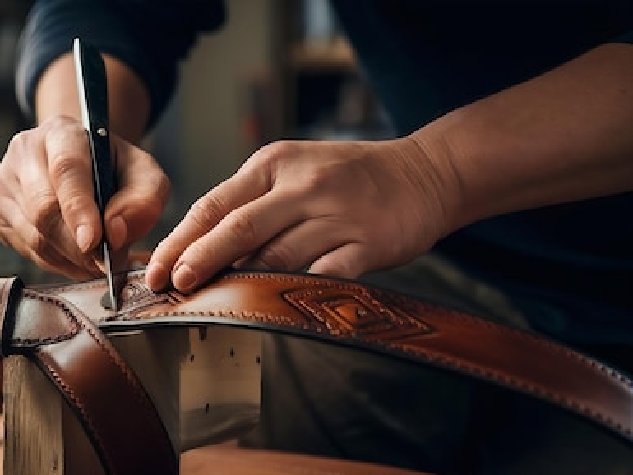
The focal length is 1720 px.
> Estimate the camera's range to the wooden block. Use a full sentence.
Seen from the camera, the wooden block lies at a depth of 90.3 cm.
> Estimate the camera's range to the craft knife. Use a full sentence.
Seen from the camera, the craft knife lies at a depth of 96.5 cm.
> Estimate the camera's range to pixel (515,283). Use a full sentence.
Seen from the camera, pixel (515,283) lies at a depth of 125.4 cm.
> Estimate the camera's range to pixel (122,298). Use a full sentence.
Seen from the camera, pixel (122,298) lies at a depth of 89.2 cm.
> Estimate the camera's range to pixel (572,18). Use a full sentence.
Seen from the camera, pixel (572,18) lies at a depth of 119.2 cm.
